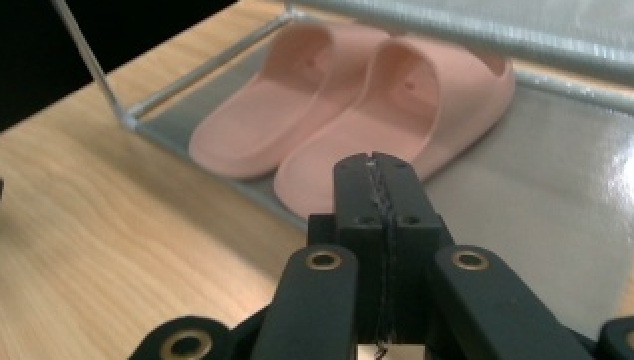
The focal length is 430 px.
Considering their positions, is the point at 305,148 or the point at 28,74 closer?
the point at 305,148

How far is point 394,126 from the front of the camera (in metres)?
0.35

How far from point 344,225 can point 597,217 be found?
0.933 ft

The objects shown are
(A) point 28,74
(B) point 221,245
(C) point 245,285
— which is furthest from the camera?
(A) point 28,74

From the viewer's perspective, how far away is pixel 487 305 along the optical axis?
6.0 centimetres

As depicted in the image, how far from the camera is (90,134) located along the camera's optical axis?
457 mm

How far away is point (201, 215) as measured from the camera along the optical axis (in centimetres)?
35.5

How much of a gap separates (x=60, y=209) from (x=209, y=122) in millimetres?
151

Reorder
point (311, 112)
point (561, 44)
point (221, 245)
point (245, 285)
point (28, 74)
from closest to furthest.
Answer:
point (561, 44) < point (245, 285) < point (221, 245) < point (311, 112) < point (28, 74)

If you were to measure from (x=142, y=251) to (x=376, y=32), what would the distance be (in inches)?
10.82

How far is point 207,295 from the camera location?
0.996ft

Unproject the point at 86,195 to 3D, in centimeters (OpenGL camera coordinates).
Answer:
(-20.5, -1.4, -39.3)

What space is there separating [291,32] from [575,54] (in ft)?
1.03

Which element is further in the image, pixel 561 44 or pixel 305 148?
pixel 305 148

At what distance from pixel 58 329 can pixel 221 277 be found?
0.375 ft

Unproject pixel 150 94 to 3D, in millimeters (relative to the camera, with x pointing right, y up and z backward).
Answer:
(-189, 97, -493)

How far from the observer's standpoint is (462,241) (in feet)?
0.97

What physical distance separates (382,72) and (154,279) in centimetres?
25.0

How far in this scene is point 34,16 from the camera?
958 millimetres

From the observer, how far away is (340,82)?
1.257 ft

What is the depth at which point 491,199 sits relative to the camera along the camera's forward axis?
316mm

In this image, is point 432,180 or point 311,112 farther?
point 311,112

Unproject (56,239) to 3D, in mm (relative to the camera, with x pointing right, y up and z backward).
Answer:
(-212, -48, -361)
